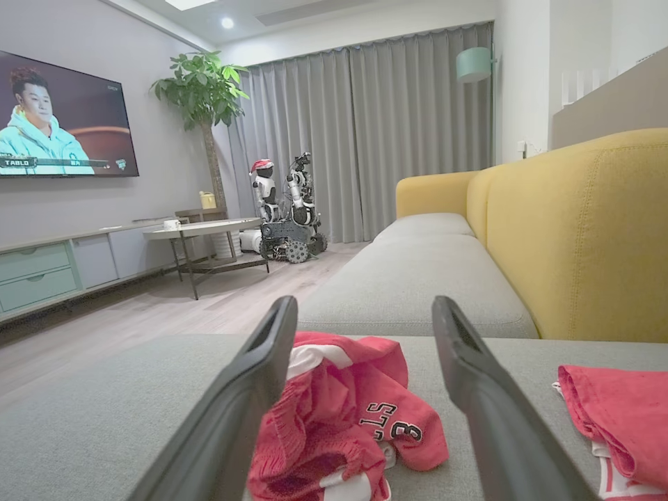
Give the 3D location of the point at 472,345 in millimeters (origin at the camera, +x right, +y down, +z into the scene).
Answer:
(37, 25, 87)

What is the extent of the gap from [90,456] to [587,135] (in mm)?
1635

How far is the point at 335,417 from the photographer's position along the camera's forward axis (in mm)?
250

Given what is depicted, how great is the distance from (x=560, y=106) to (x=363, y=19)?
8.905 feet

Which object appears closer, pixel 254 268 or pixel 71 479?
pixel 71 479

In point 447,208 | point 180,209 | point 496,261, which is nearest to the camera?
point 496,261

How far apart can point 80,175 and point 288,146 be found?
2142 millimetres

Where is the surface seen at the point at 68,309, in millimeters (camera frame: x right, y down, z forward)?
(-1703, 380, 2274)

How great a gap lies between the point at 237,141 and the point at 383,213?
1.950 meters

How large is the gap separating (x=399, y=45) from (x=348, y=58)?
539 mm

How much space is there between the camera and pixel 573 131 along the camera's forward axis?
1.397 meters

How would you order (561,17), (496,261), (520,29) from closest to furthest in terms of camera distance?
(496,261), (561,17), (520,29)

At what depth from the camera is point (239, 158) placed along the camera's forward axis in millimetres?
4310

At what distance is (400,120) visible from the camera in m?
3.698

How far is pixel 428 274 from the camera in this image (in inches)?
36.92

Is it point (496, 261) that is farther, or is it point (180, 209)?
point (180, 209)

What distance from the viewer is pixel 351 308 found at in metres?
0.790

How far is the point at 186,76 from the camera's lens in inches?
127.89

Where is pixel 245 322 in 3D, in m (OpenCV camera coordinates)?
(-0.456, 0.375, 1.794)

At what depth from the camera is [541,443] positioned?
0.056 metres

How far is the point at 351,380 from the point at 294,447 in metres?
0.069

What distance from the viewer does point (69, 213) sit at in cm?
244.6

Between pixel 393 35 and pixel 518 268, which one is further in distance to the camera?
pixel 393 35
